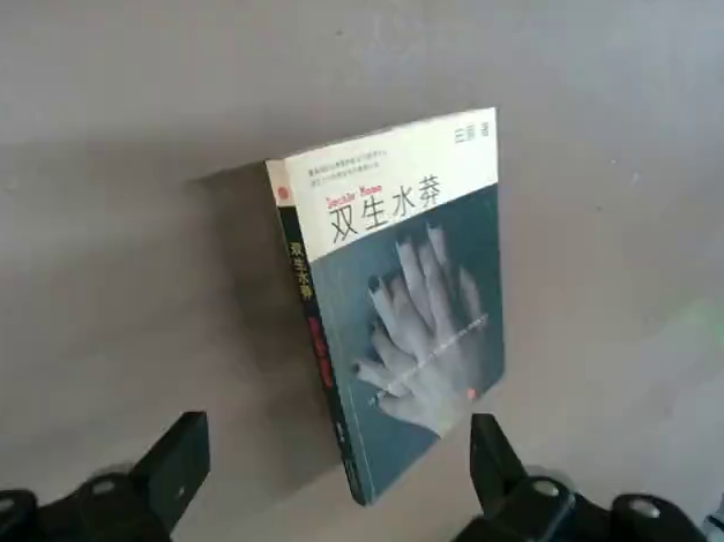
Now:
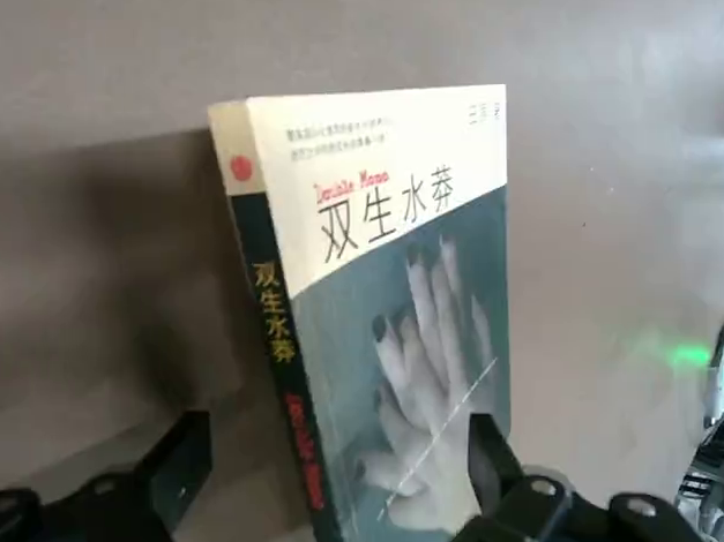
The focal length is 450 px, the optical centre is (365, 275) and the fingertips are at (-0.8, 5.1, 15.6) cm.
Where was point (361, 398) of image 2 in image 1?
[358, 324]
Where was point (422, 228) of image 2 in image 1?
[410, 219]
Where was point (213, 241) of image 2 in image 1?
[274, 226]
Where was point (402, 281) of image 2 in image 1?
[393, 255]
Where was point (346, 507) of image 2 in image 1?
[346, 389]
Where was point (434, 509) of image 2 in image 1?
[418, 410]
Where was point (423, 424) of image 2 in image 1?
[410, 351]
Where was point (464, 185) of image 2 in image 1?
[453, 187]
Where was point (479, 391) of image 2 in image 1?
[468, 338]
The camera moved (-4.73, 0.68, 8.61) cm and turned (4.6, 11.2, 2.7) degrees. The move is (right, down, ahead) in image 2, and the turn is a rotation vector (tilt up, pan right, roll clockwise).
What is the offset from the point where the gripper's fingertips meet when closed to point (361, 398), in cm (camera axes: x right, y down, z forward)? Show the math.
In image 1: (358, 324)
Lens distortion: small
With the camera's turn undone = (358, 324) rotated by (-4.6, -11.2, -2.7) degrees = (271, 365)
Shift in x = 271 - 361 = -90 px
Pixels from centre = 271 - 365 = -94 px
Depth = (focal length · move right - pixels from centre · move ahead) / shift = (450 · (-4.73) - (-94) · 8.61) / (-90) = (-2128.5 - (-809.34)) / (-90) = -1319.16 / (-90) = 14.7 cm
Right of the camera = (x - centre x) · depth / focal length = (361 - 365) · 14.7 / 450 = -0.1 cm
Down from the camera = (y - centre y) · depth / focal length = (398 - 275) · 14.7 / 450 = 4.0 cm
From the fingertips = (right, down, depth) - fingertips = (-0.1, 4.0, 14.7) - (-0.8, 5.1, 15.6) = (0.7, -1.1, -0.9) cm
Between the fingers? maybe
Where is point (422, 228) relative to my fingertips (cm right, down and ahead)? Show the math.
In image 1: (410, 219)
Lens distortion: small
With the camera's turn undone = (410, 219) rotated by (-4.6, -11.2, -2.7) degrees = (320, 256)
Shift in x = 320 - 422 = -102 px
Pixels from centre = 320 - 365 = -45 px
Depth = (focal length · move right - pixels from centre · move ahead) / shift = (450 · (-4.73) - (-45) · 8.61) / (-102) = (-2128.5 - (-387.45)) / (-102) = -1741.05 / (-102) = 17.1 cm
Right of the camera = (x - centre x) · depth / focal length = (422 - 365) · 17.1 / 450 = 2.2 cm
Down from the camera = (y - centre y) · depth / focal length = (228 - 275) · 17.1 / 450 = -1.8 cm
From the fingertips = (right, down, depth) - fingertips = (2.2, -1.8, 17.1) - (-0.8, 5.1, 15.6) = (3.0, -6.9, 1.5) cm
Between the fingers? no
